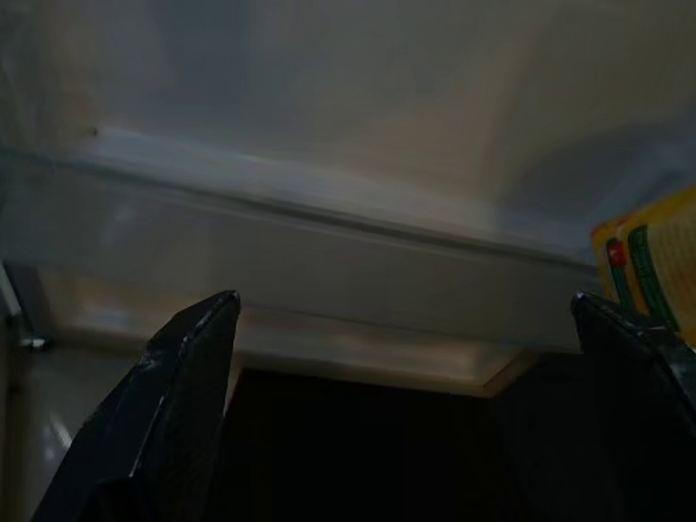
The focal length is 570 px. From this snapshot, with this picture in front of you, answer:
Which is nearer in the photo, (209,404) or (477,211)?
(209,404)

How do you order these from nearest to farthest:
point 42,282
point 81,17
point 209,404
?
point 209,404
point 81,17
point 42,282

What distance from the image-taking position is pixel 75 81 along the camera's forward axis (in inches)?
13.40

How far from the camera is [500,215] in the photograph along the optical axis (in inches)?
17.51

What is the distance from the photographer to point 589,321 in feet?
0.335

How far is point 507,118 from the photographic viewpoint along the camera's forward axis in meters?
0.396

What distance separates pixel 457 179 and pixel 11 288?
16.88 inches

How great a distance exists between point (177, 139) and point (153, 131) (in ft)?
0.053

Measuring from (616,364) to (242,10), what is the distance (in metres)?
0.316

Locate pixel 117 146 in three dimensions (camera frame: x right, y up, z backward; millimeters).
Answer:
(-151, 75, -368)

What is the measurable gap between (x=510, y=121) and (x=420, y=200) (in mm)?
86

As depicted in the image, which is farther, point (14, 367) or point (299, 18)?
point (14, 367)

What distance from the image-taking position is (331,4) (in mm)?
334

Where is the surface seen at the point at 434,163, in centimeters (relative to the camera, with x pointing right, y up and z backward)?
(6.4, 7.3, -41.1)

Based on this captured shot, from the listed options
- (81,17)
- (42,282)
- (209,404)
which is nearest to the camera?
(209,404)

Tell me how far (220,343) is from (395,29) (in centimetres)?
29.8

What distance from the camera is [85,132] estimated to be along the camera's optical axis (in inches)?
14.21

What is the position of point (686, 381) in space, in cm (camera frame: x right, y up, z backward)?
(4.6, -1.6, -7.5)

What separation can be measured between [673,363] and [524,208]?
389mm

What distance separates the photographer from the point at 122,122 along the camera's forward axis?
1.225 feet

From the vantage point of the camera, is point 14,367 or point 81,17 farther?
point 14,367

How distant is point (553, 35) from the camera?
34.9 centimetres

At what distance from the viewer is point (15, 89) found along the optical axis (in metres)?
0.304
